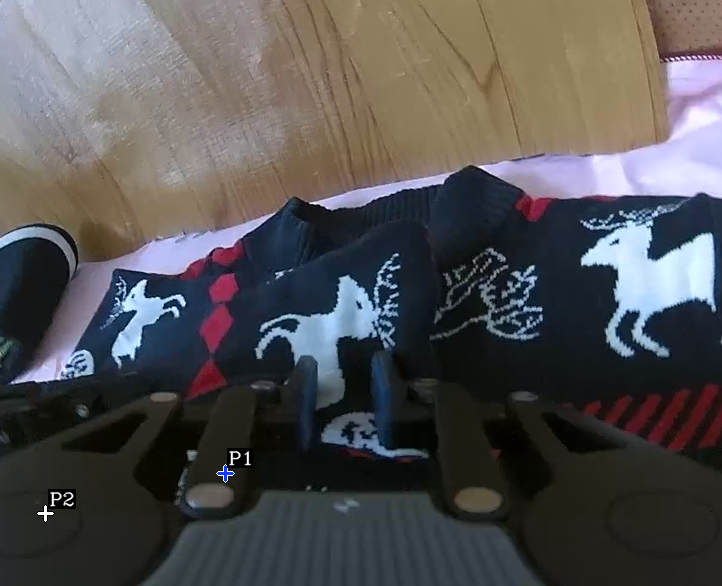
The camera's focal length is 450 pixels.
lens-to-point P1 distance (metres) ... 0.064
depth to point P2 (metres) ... 0.048
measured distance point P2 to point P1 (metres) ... 0.030
